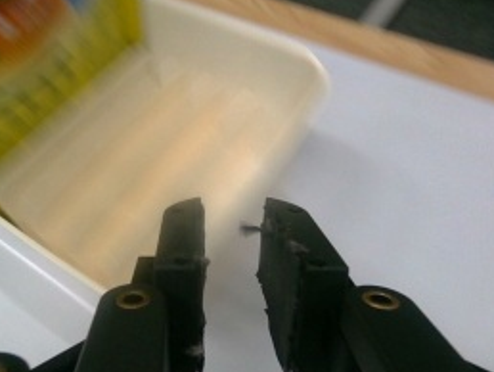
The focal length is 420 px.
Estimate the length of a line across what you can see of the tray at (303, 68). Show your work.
Actual span ≈ 16.8 cm
Edges: (64, 259), (257, 27)
Span in pixels = √((257 - 64)² + (259 - 27)²) = 302 px
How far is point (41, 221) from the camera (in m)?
0.26
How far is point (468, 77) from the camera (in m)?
0.33
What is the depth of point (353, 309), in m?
0.07
